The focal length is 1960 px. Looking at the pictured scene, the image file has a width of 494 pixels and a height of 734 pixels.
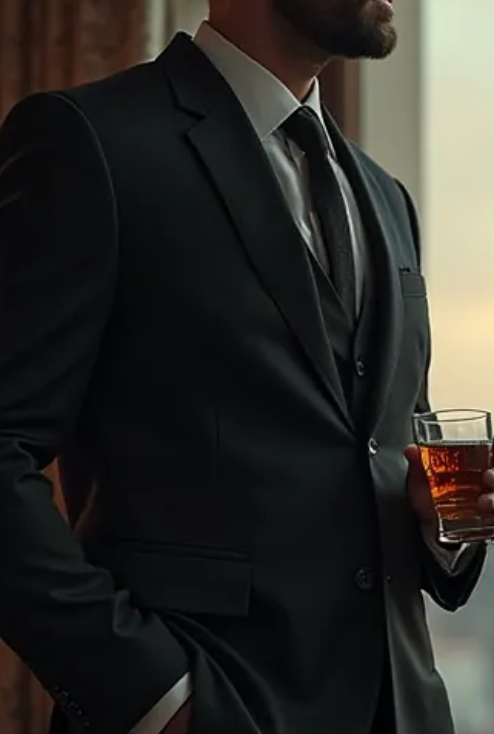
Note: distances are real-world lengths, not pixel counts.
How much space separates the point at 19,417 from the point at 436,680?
0.51 metres

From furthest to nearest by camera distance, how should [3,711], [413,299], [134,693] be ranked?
[3,711]
[413,299]
[134,693]

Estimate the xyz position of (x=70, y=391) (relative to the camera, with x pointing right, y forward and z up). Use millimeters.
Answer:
(-166, 1852, -23)

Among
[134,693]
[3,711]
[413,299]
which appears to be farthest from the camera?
[3,711]

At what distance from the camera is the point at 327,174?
2066mm

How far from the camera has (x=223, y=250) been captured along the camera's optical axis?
1919 mm

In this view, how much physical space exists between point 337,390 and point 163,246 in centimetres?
22

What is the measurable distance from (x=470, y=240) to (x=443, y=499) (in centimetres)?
175

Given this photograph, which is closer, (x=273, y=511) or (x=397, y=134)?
(x=273, y=511)

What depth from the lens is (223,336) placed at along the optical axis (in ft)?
6.18

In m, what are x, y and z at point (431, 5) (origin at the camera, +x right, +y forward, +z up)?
(0.34, 3.67, 0.67)

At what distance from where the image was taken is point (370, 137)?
3.61m

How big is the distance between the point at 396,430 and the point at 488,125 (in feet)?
5.53

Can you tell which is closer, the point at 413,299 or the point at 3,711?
the point at 413,299

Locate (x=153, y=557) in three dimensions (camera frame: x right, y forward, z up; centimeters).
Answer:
(-9, 183, -18)

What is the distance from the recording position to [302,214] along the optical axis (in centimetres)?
204

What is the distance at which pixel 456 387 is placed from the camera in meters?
3.57

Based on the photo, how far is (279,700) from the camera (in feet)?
5.95

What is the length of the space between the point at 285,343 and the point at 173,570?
0.25m

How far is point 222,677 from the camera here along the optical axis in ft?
5.87

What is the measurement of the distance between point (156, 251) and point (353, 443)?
269 mm

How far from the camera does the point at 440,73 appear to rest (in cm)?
365

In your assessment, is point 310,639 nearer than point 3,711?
Yes
